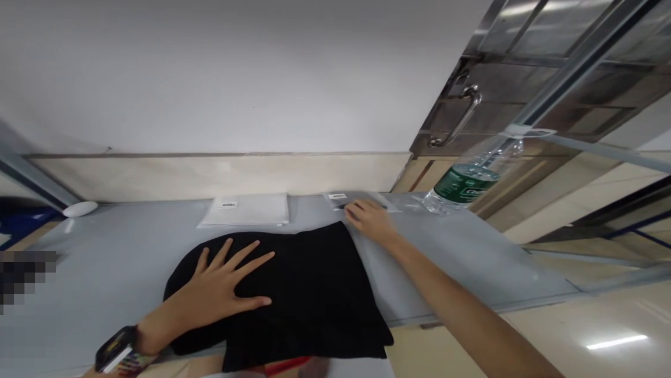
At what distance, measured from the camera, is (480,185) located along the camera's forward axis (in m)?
0.50

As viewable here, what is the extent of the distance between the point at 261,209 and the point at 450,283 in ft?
1.43

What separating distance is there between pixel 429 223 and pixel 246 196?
1.733 feet

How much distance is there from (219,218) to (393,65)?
653 mm

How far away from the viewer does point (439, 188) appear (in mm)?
556

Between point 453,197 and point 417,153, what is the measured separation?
467 mm

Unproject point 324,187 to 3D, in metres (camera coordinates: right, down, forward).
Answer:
(-0.038, -0.005, 0.583)

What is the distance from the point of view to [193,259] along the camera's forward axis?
1.074 feet

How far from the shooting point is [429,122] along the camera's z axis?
27.36 inches

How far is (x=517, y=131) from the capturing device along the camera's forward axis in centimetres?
41.6

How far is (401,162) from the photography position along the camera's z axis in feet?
1.82

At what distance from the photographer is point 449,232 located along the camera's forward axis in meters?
0.55

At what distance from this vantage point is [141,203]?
0.46 metres

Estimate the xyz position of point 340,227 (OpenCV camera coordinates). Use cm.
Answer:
(1.0, 12.3, 46.1)

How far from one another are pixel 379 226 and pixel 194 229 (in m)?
0.44

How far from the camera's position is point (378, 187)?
64.2 centimetres

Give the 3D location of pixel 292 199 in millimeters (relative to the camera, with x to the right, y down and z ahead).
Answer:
(-137, 44, 561)
